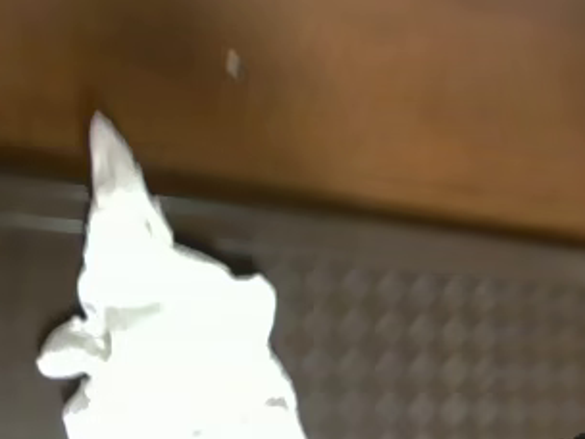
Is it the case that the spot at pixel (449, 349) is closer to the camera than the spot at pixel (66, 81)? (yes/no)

no

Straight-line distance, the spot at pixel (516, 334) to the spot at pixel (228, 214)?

15.5 centimetres

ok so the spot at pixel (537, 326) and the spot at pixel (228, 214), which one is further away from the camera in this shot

the spot at pixel (537, 326)

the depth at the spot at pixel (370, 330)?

27.5 centimetres

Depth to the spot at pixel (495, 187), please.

31.9 centimetres

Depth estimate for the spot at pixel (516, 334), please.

30.7 centimetres

